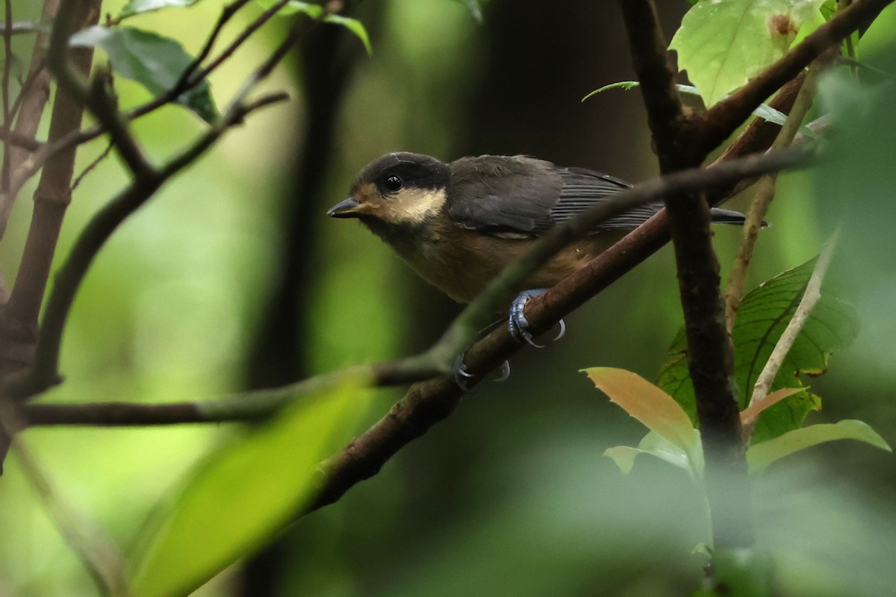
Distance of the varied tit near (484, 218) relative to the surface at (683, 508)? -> Roughly 0.244 meters
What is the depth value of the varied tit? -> Roughly 0.418 meters
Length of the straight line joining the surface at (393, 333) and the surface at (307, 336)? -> Roughly 0.032 meters
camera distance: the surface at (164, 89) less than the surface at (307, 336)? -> Yes
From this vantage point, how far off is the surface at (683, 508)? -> Roughly 0.180 meters
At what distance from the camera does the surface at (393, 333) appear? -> Roughly 0.511 meters
